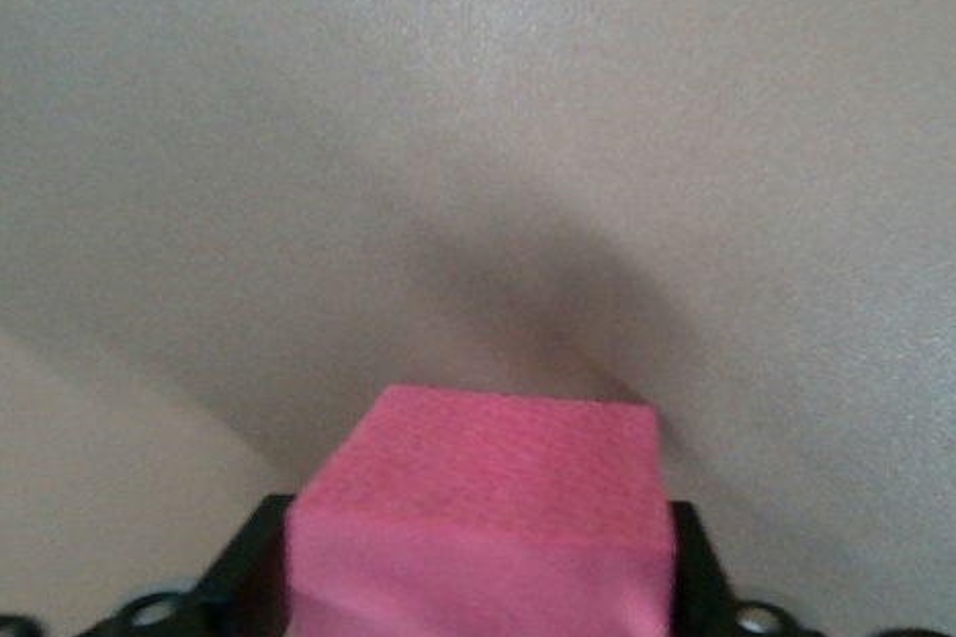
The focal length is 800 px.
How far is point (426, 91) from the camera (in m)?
0.17
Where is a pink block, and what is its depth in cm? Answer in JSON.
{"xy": [484, 549], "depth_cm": 11.8}
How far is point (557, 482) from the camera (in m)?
0.14
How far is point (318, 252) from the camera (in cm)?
17.8
